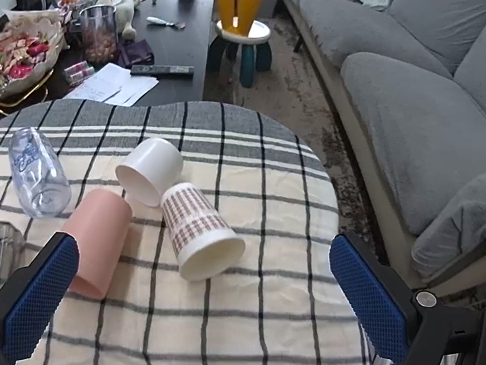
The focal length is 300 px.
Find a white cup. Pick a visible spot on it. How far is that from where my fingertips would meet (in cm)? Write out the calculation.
Where the fingertips would meet: at (206, 231), depth ≈ 12.9 cm
White cup: at (151, 167), depth ≈ 33.5 cm
Ahead = object depth - fingertip depth = 33.5 - 12.9 = 20.6 cm
Right of the fingertips ≈ -6.0 cm
Down from the fingertips ≈ -1.4 cm
Straight-line distance = √(ahead² + right² + down²) = √(20.6² + (-6.0)² + (-1.4)²) = 21.5 cm
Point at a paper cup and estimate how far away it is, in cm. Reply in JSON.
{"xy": [206, 245], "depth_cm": 26.8}
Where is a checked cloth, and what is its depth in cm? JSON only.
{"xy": [255, 356], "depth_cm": 25.0}
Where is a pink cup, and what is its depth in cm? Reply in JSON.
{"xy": [100, 221], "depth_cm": 28.7}
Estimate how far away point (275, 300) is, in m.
0.294
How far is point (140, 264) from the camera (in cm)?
31.8
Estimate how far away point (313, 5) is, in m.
1.313
